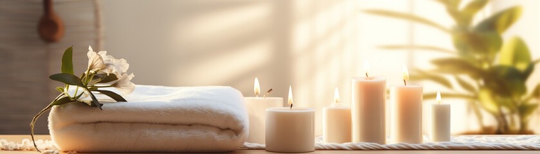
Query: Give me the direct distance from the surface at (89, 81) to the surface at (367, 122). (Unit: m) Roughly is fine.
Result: Around 0.5m.
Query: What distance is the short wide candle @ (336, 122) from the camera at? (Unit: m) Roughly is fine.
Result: The camera is 1.8m from the short wide candle @ (336, 122).
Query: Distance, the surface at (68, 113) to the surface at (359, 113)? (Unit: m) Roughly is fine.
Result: Somewhere around 0.6m.
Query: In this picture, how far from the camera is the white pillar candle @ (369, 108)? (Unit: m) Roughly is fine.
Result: 1.7m from the camera.
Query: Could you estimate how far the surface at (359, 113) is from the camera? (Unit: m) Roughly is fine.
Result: Somewhere near 1.7m.
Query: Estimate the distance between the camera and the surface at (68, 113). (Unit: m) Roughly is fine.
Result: I'd estimate 1.6m.
